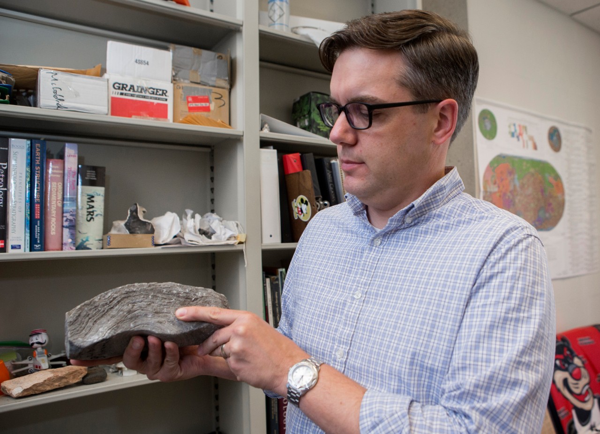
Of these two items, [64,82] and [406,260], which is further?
[64,82]

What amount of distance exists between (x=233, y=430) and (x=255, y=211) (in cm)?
90

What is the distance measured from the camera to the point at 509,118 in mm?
2707

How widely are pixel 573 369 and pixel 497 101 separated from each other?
67.1 inches

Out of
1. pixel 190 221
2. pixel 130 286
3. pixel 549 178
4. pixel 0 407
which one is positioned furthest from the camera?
pixel 549 178

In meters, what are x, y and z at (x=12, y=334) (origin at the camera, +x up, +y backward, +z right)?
(-0.42, -1.48, -1.03)

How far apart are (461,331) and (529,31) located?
9.52ft

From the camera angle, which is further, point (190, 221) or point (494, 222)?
point (190, 221)

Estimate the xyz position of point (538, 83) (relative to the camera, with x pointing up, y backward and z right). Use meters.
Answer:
(0.95, -2.94, 1.70)

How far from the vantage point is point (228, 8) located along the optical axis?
1.74 meters

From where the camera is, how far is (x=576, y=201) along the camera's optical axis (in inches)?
124

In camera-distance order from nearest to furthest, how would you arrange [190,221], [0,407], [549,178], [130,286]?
[130,286]
[0,407]
[190,221]
[549,178]

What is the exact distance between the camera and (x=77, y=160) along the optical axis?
1407mm

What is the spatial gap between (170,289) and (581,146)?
3537 mm

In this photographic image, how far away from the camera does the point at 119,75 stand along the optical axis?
146 centimetres

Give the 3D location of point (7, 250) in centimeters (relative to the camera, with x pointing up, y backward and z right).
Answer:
(-10, -126, -90)

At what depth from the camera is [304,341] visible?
100cm

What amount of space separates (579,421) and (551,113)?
207 centimetres

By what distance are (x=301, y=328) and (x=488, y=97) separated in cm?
220

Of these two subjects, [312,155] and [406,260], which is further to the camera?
[312,155]

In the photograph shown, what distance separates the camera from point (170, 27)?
1.65 metres

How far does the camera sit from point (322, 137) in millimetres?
1917

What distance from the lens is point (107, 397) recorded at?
1633mm
